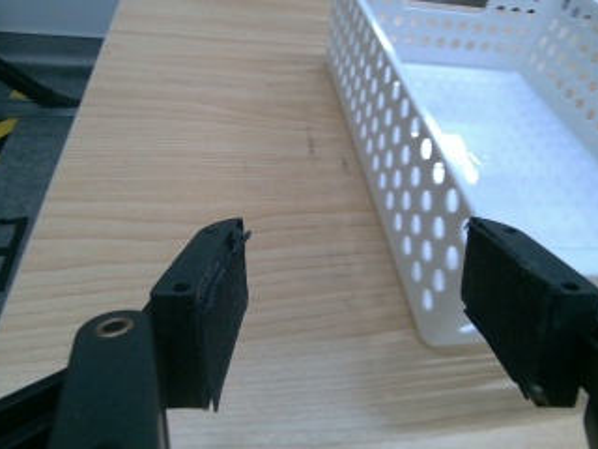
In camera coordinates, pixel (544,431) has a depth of 165mm.
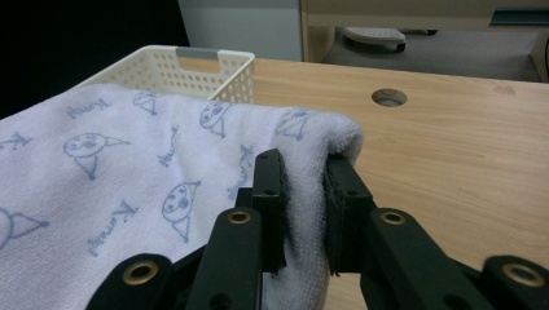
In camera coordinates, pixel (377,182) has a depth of 298mm.
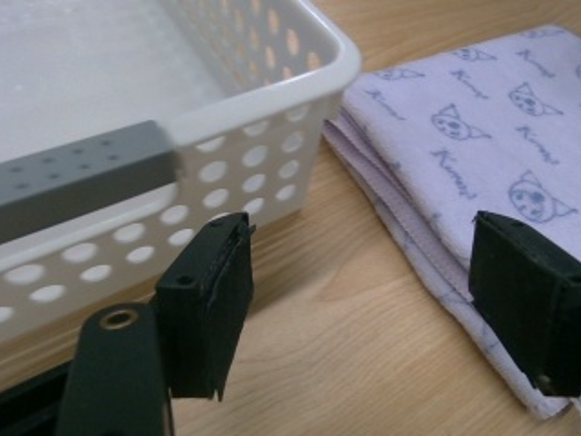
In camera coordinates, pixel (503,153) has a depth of 182mm.
